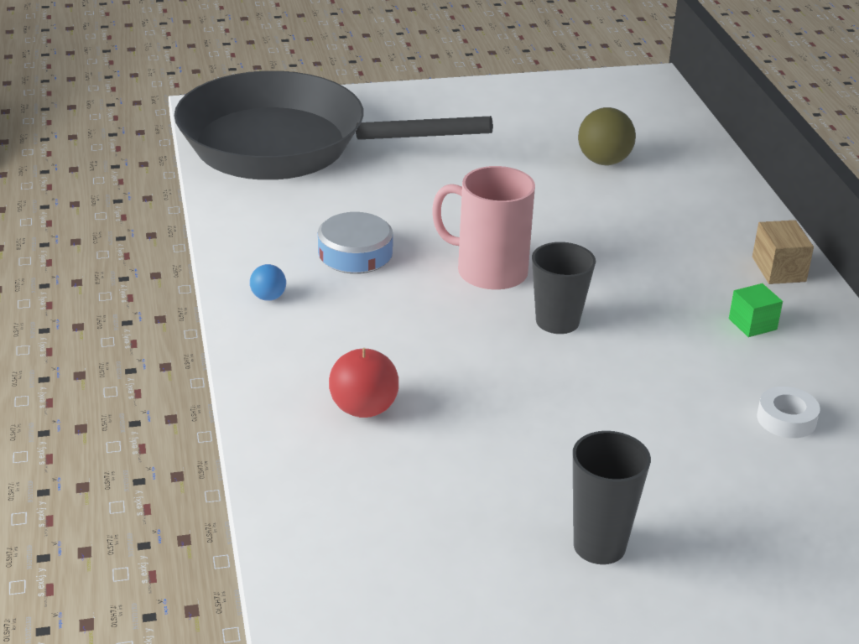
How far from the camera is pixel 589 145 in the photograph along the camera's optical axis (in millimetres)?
1828

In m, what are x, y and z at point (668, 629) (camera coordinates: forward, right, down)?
(1.216, 0.198, 0.256)

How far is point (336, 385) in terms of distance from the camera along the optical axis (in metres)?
1.40

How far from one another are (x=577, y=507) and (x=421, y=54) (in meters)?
3.11

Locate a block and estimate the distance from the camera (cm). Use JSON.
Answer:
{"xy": [783, 251], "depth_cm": 162.5}

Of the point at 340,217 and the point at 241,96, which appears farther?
the point at 241,96

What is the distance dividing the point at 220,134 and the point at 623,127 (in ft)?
1.70

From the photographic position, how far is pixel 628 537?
4.169 feet

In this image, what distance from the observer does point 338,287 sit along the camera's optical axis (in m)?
1.62

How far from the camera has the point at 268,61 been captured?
13.610 feet

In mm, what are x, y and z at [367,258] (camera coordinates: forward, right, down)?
(1628, -70, -70)

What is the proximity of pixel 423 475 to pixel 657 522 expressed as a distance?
220 mm

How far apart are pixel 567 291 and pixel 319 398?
0.925 ft

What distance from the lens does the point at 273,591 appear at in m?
1.24

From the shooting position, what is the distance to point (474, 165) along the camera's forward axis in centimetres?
185.4

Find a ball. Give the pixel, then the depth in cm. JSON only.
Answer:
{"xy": [606, 136], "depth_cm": 181.5}

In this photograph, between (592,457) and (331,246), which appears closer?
(592,457)

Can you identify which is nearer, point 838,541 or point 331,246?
point 838,541

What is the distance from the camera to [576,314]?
154.7 cm
